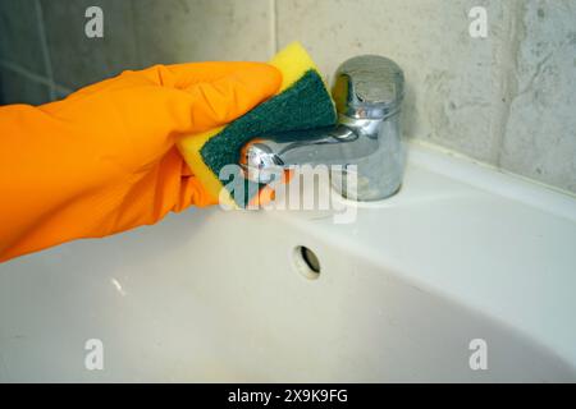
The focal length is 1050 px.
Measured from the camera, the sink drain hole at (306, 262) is 0.678 meters away.
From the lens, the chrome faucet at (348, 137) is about 0.626 meters away.
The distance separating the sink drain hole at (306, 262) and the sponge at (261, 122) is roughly 0.106 meters.
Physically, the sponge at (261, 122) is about 0.095 meters in length.
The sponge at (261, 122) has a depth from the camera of 0.624 meters.
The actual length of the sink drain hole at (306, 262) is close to 0.024 meters.
